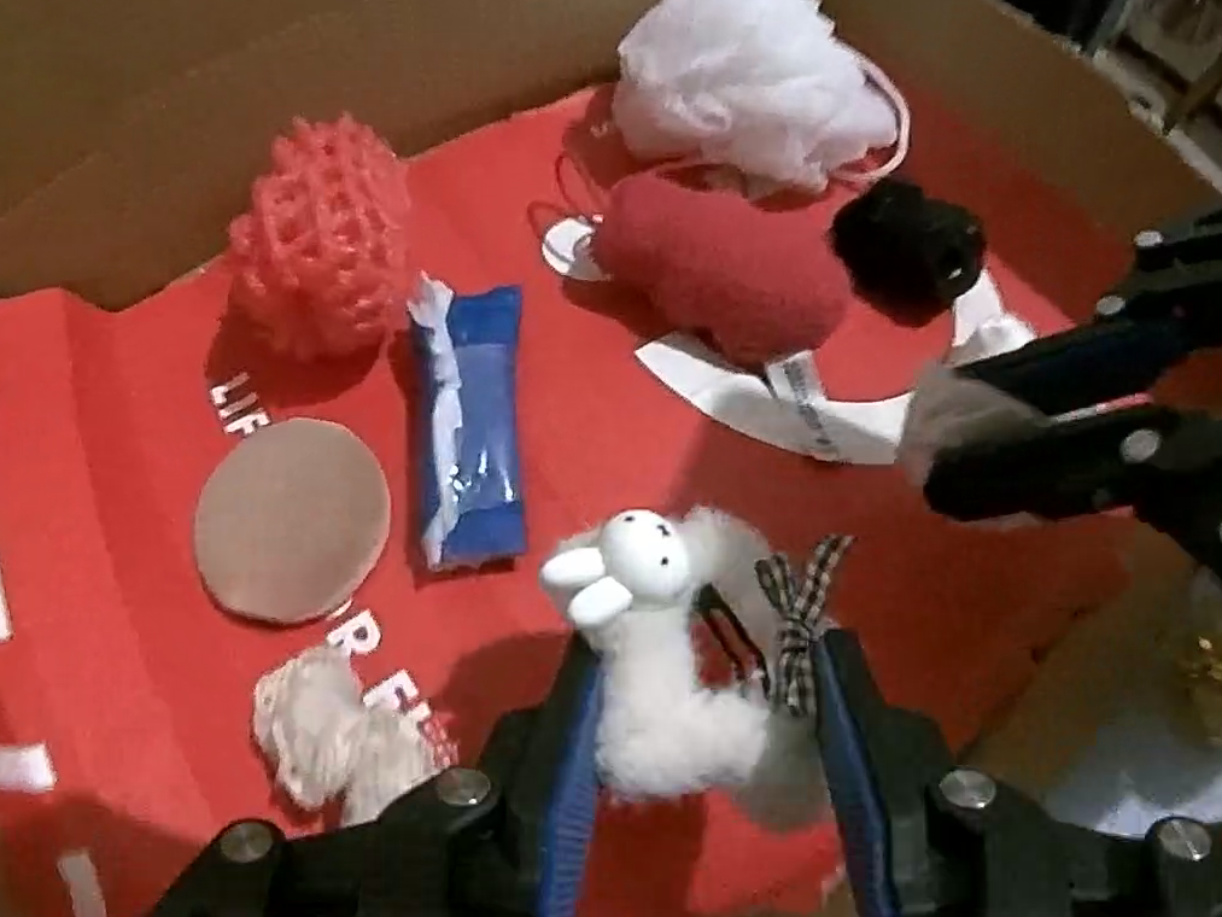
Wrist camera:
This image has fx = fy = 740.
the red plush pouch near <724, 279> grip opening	3.7 cm
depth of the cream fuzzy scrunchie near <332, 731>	10.3 cm
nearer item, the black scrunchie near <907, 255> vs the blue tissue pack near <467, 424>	the blue tissue pack
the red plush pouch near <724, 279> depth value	17.9 cm
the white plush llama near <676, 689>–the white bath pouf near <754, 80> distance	16.7 cm
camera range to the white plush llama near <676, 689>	11.5 cm
